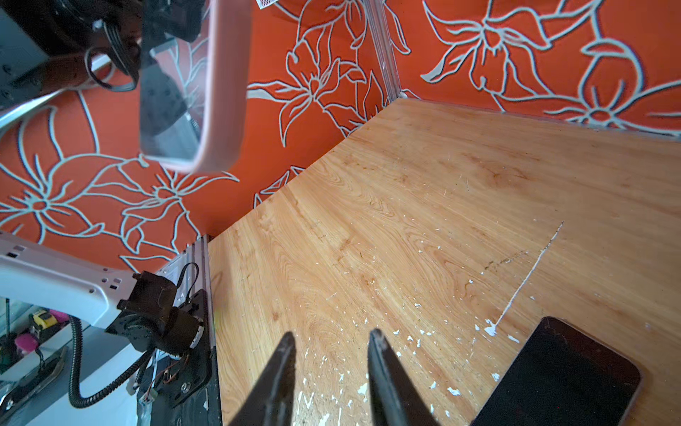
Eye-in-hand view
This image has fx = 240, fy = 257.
Suppose two copies of the phone seen at 568,382 slid sideways at the same speed in opposite directions. Which way, left or right, is the one that exits the photo first going?
right

Is it true or false that the phone seen at 568,382 lies on the side of the ribbed black hose seen at 74,388 opposite the right?
false

In a depth map where nearer surfaces are rendered brighter, which of the phone seen at 568,382 or the ribbed black hose seen at 74,388 would appear darker?
the ribbed black hose

Adding atmospheric haze in post, where far objects fade toward gray, which of the phone seen at 568,382 or the ribbed black hose seen at 74,388 would keep more of its original color?
the phone

